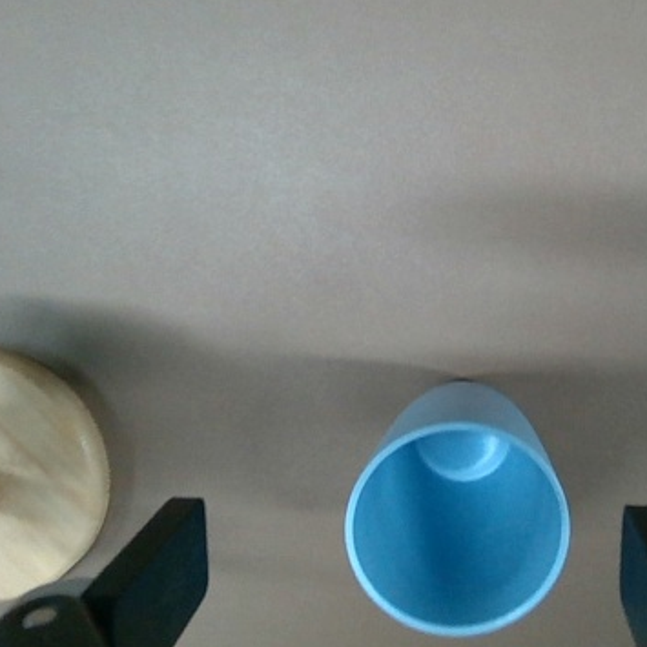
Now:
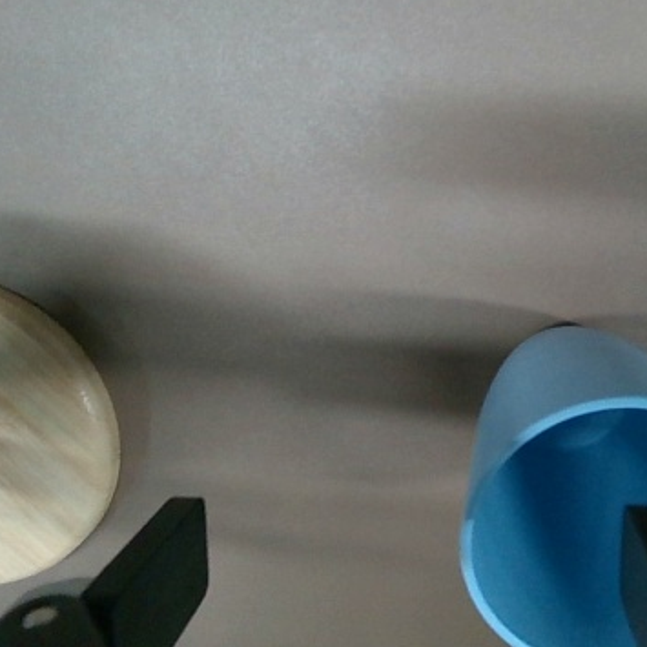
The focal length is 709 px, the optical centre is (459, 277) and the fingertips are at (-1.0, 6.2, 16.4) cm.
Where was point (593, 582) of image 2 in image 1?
[461, 569]
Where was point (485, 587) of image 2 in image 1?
[365, 562]
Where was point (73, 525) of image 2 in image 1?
[69, 548]
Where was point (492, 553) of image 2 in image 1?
[373, 532]
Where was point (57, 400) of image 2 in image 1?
[61, 443]
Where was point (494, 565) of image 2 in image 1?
[374, 543]
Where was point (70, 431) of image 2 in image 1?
[71, 469]
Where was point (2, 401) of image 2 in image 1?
[18, 445]
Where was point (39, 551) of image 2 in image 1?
[40, 570]
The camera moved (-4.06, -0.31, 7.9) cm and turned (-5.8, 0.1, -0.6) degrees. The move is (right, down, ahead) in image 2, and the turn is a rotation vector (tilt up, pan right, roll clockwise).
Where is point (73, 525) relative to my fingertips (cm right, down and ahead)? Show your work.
Match in image 1: (69, 548)
Lens distortion: small
Without the rotation = (69, 548) rotated by (5.8, -0.1, 0.6) degrees = (78, 465)
Disparity in y = 465 - 525 = -60 px
Pixels from centre = 465 - 277 = 188 px
Depth = (focal length * move down - pixels from centre * move ahead) / disparity = (709 * (-0.31) - 188 * 7.9) / (-60) = (-219.79 - 1485.2) / (-60) = -1704.99 / (-60) = 28.4 cm
Right of the camera: about -15.6 cm
Down from the camera: about 10.1 cm
Offset = (right, down, depth) - fingertips = (-15.6, 10.1, 28.4) - (-1.0, 6.2, 16.4) = (-14.6, 3.9, 12.0) cm
Between the fingers? no
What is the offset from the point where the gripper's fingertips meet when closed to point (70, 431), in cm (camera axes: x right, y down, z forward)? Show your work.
Match in image 1: (71, 469)
Lens distortion: small
Without the rotation = (71, 469) rotated by (5.8, -0.1, 0.6) degrees = (76, 390)
Disparity in y = 390 - 431 = -41 px
Pixels from centre = 390 - 277 = 113 px
Depth = (focal length * move down - pixels from centre * move ahead) / disparity = (709 * (-0.31) - 113 * 7.9) / (-41) = (-219.79 - 892.7) / (-41) = -1112.49 / (-41) = 27.1 cm
Right of the camera = (x - centre x) * depth / focal length = (70 - 459) * 27.1 / 709 = -14.9 cm
Down from the camera = (y - centre y) * depth / focal length = (431 - 277) * 27.1 / 709 = 5.9 cm
Offset = (right, down, depth) - fingertips = (-14.9, 5.9, 27.1) - (-1.0, 6.2, 16.4) = (-13.9, -0.3, 10.7) cm
Between the fingers? no
